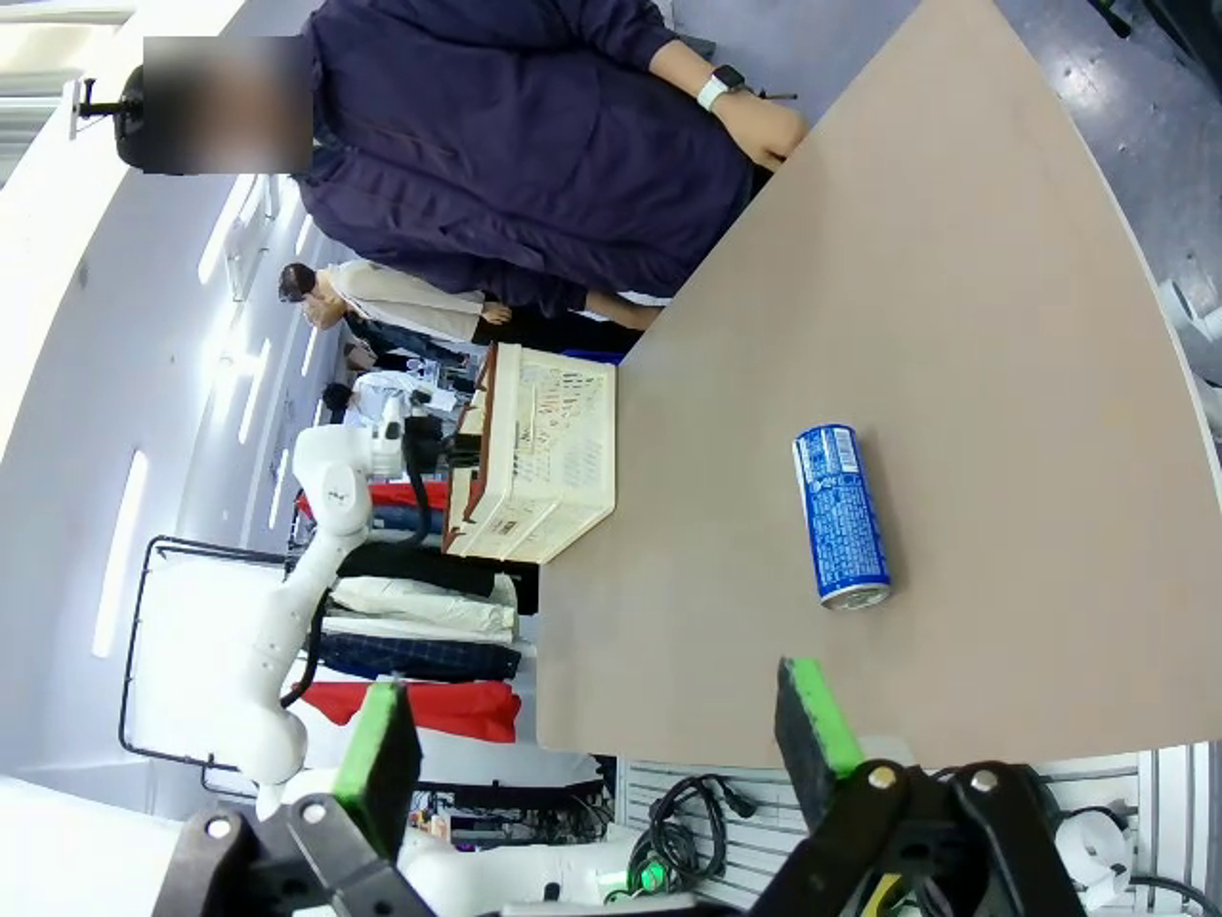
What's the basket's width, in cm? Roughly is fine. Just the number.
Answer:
19
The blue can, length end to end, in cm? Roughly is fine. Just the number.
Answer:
14
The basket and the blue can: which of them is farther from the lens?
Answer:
basket
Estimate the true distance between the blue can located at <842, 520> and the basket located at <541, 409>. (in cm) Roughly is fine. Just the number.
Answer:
63
